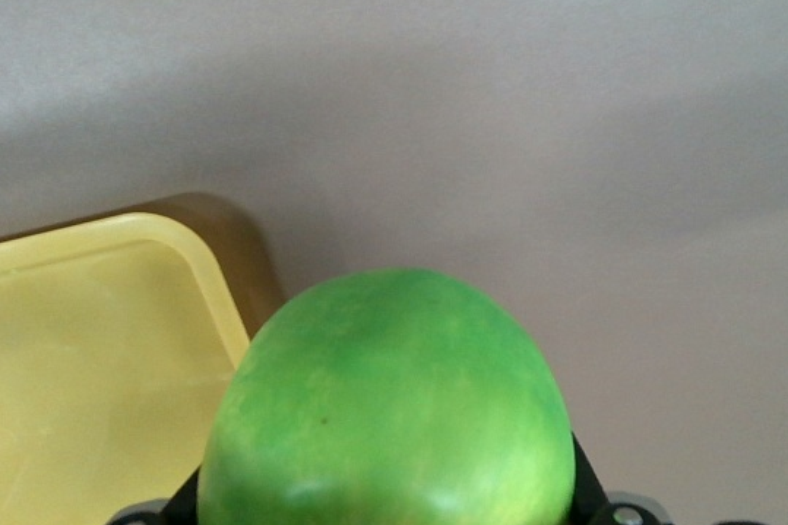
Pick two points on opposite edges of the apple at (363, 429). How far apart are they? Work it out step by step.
Real size: about 7.2 cm
Edge pixels: (212, 429), (569, 429)
Apparent size = 569 - 212 = 357 px
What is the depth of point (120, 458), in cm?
37.8
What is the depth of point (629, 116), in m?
0.297
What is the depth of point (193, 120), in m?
0.295
